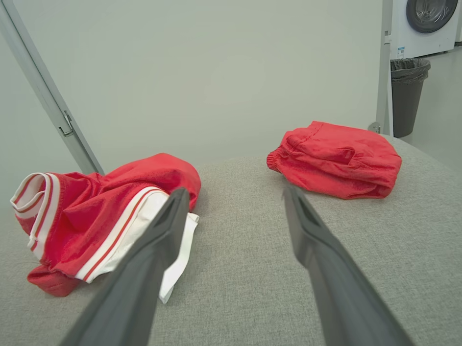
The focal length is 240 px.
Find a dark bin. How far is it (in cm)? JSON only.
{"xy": [411, 74], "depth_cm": 91.9}
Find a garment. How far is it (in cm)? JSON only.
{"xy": [339, 160], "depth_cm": 29.5}
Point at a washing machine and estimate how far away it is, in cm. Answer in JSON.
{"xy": [425, 21], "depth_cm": 186.0}
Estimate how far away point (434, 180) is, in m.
0.302
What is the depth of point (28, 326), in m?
0.234
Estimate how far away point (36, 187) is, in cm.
26.8
